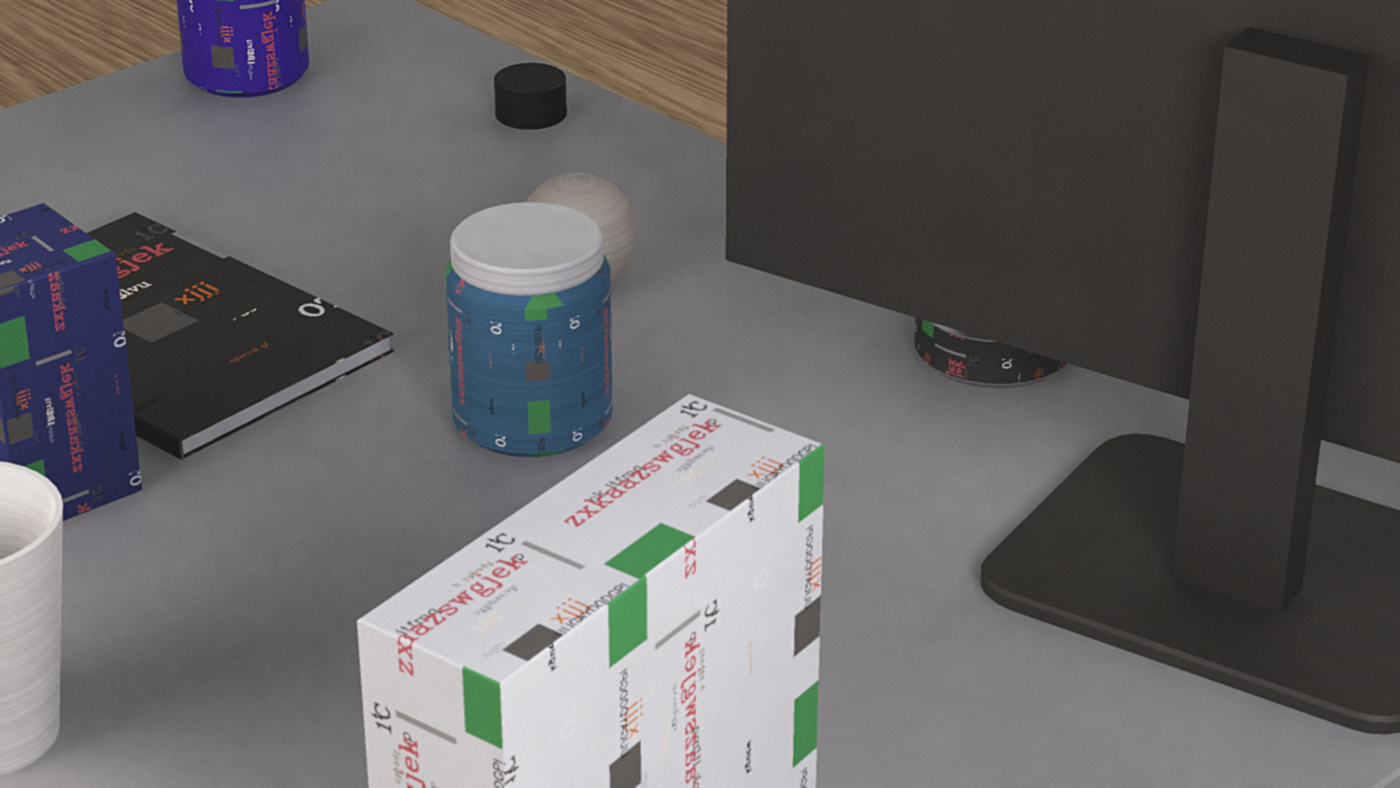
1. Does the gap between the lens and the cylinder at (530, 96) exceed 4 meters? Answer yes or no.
No
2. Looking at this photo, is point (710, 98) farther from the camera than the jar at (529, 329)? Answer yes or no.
Yes
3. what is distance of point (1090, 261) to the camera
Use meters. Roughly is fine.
1.4 meters
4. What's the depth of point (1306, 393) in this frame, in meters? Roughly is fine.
1.3 meters
